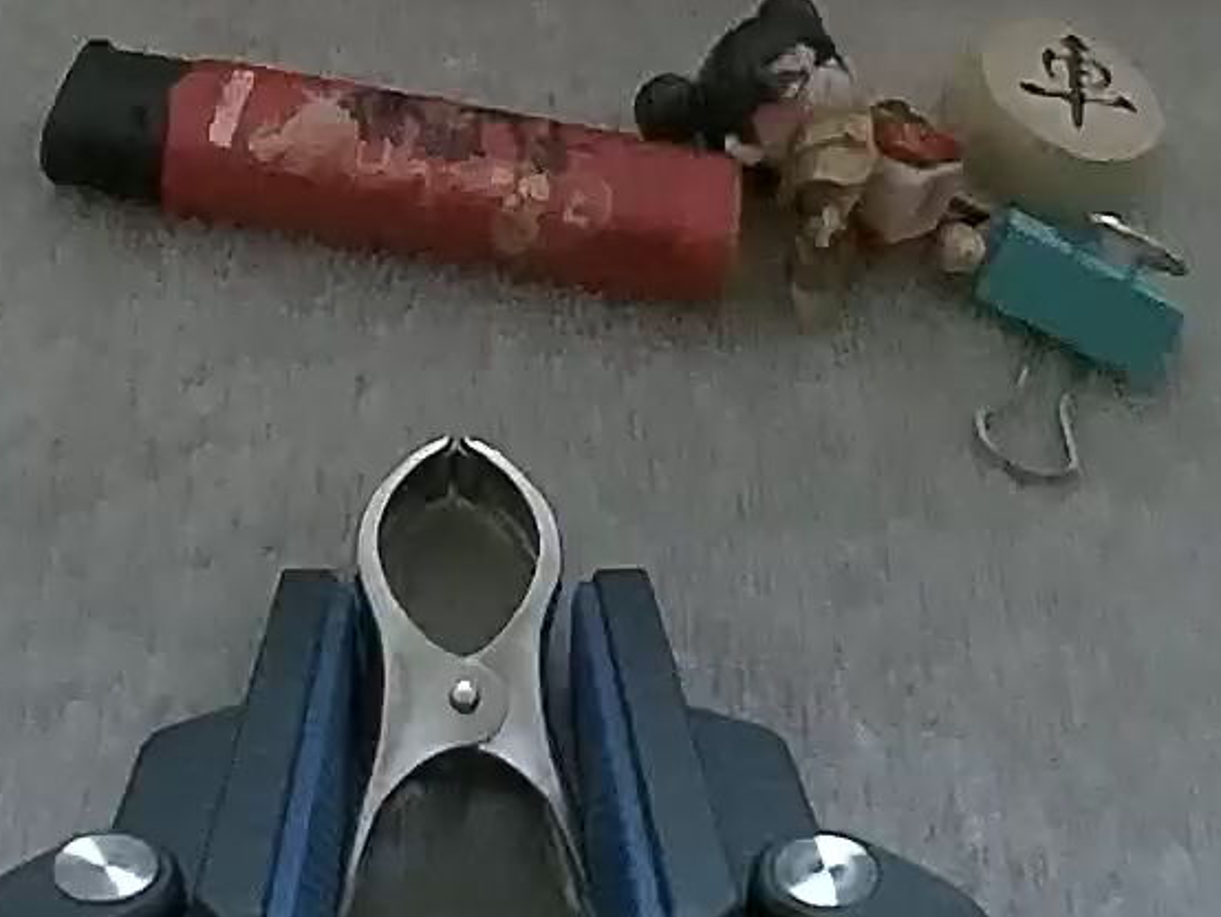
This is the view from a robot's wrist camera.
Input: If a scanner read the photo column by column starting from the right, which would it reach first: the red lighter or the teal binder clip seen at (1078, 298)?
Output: the teal binder clip
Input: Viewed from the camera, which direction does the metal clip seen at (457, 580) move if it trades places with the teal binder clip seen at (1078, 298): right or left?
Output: right
